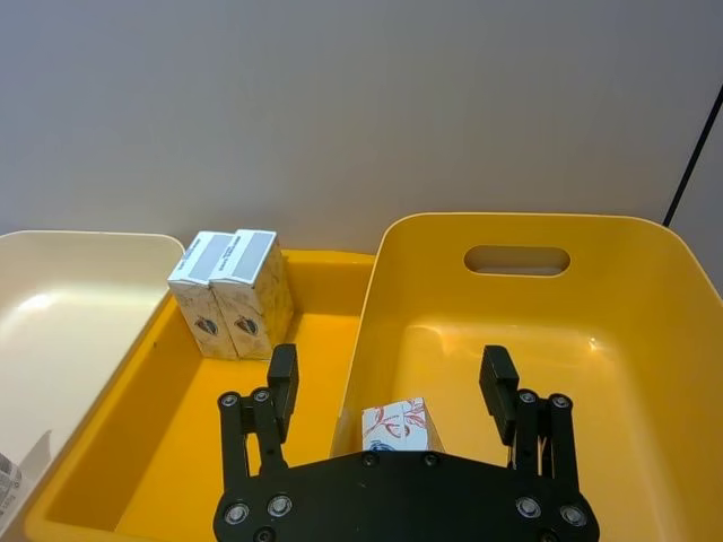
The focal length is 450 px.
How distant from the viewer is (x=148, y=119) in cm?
33.7

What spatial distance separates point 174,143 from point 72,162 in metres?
0.108

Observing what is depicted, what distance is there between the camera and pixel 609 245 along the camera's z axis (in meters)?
0.329

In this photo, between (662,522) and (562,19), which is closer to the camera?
(562,19)

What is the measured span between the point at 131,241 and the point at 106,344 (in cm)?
10.5

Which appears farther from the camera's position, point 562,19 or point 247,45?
point 247,45

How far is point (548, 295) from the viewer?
368 mm

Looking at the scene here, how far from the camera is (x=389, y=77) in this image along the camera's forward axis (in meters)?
0.281

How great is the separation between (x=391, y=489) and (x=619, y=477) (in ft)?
0.872

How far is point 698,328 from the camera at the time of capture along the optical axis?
26.9cm

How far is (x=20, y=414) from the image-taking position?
1.251ft

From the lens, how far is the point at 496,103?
0.279 m

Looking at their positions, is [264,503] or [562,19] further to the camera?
[562,19]

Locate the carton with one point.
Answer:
(398,425)

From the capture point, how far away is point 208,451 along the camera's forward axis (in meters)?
0.339

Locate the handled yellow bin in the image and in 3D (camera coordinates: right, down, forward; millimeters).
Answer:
[633,340], at (212, 55, 346)

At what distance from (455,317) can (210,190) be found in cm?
24.0

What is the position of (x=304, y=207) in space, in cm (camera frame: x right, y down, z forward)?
(-4.9, -5.3, 36.7)

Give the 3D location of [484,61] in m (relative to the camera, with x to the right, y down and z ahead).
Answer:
(0.072, -0.125, 0.263)
